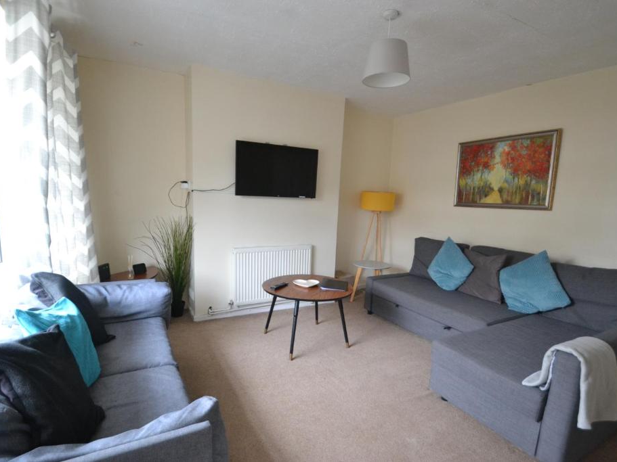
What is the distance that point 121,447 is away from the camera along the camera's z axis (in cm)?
90

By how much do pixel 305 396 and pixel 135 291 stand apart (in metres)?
1.50

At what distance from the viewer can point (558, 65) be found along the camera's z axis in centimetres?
259

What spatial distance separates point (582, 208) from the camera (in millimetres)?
2750

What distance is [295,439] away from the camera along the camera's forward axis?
1.78 meters

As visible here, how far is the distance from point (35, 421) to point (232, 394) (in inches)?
50.9

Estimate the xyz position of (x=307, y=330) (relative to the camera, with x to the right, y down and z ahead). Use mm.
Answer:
(-5, 1036, 3167)

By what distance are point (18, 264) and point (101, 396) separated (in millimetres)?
1104

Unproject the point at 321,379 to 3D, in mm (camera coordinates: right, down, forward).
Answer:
(101, 1152, 2351)

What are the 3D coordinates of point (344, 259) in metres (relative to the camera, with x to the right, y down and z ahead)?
(0.55, 0.43, 4.64)

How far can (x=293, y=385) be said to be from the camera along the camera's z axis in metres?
2.27

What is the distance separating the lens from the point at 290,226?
3.72 m

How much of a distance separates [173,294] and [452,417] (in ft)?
9.27

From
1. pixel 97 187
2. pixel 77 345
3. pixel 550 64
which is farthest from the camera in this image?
pixel 97 187

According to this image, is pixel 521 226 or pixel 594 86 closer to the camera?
pixel 594 86

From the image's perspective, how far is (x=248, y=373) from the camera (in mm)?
2402

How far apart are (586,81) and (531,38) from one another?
99cm

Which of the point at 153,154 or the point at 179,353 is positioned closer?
the point at 179,353

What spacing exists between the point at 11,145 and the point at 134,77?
1.70 metres

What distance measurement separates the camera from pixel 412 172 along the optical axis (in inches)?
172

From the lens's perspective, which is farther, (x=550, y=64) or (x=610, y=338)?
(x=550, y=64)

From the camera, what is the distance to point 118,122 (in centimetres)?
314

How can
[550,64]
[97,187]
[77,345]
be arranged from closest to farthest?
[77,345] < [550,64] < [97,187]
